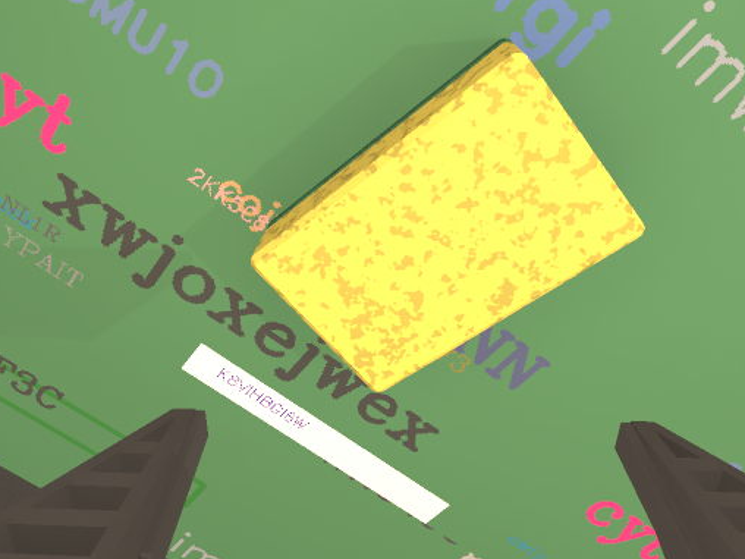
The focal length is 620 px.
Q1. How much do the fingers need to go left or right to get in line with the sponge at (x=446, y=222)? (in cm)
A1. 1.3 centimetres to the right

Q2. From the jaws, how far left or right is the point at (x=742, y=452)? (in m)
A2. 0.126 metres to the right

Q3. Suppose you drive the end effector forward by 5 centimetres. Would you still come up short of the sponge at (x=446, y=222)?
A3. yep

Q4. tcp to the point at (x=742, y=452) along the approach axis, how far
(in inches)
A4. 3.7 inches

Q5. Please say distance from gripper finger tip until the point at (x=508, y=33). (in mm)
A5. 114 millimetres

